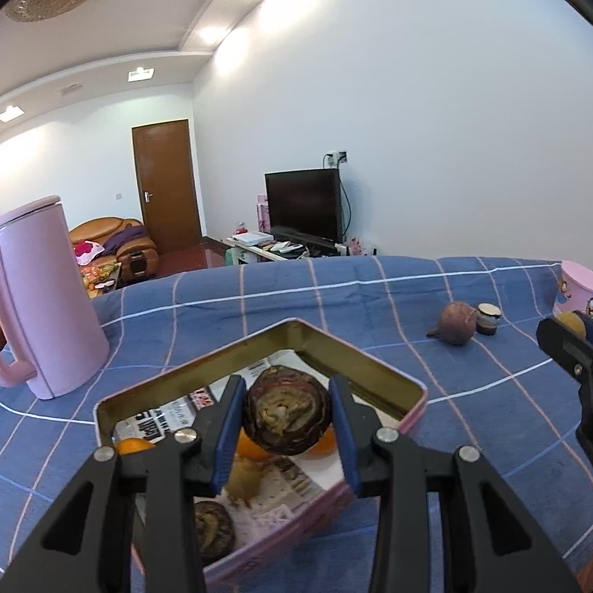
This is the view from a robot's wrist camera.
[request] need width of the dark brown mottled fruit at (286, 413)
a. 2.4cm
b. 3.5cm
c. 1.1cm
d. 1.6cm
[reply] b
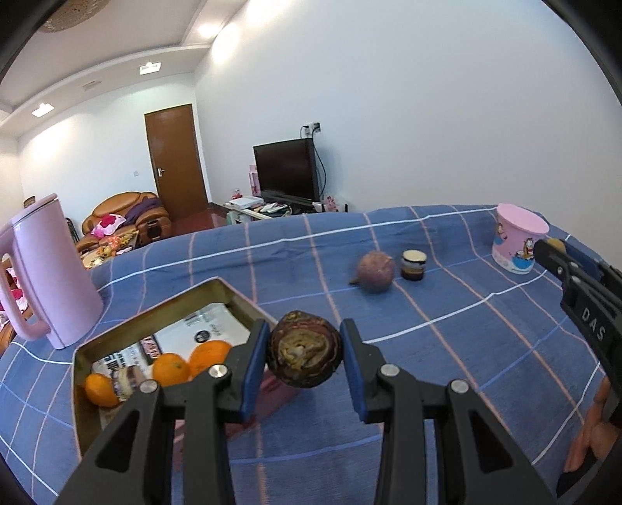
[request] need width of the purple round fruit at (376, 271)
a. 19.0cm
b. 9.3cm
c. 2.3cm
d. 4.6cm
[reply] d
